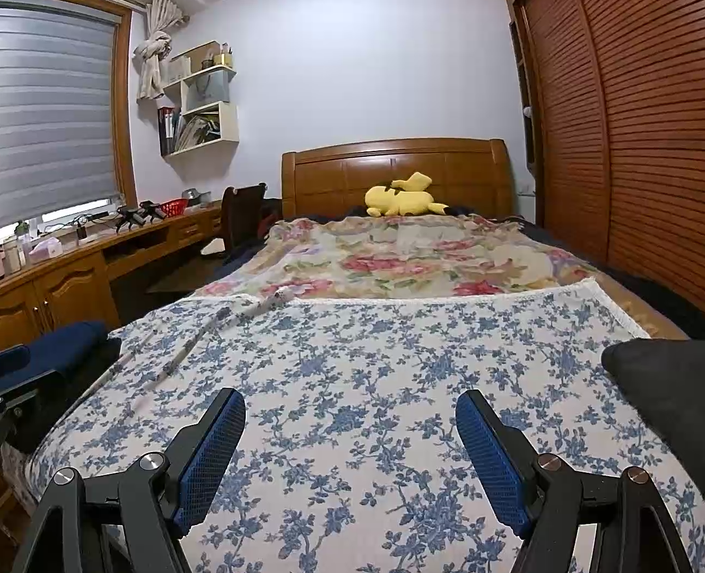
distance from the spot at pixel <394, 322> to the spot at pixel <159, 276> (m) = 1.50
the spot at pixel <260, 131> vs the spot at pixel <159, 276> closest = spot at pixel <159, 276>
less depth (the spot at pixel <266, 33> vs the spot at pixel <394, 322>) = spot at pixel <394, 322>
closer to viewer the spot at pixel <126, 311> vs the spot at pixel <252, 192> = spot at pixel <126, 311>
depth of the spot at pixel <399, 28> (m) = 1.75
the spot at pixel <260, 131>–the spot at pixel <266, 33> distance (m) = 0.78
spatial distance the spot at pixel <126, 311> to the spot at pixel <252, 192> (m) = 0.87
